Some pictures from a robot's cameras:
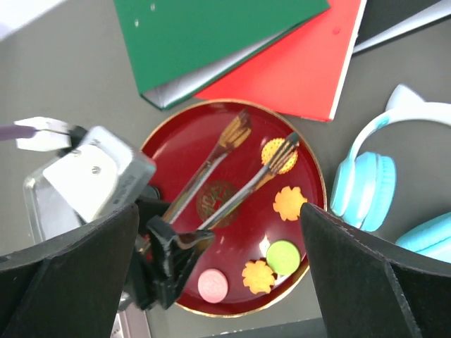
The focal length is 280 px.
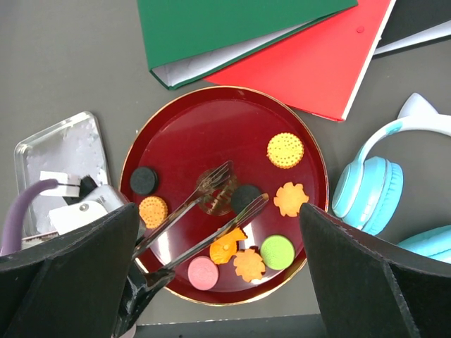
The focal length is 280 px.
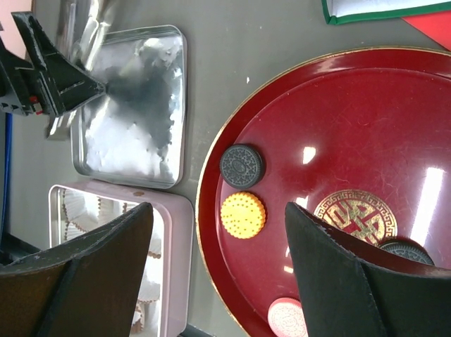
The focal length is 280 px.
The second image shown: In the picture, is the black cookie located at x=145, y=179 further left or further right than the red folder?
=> left
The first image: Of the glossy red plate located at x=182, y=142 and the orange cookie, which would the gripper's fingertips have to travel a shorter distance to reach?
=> the orange cookie
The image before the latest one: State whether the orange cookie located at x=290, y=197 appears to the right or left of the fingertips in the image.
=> right
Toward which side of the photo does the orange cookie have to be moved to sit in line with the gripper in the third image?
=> left
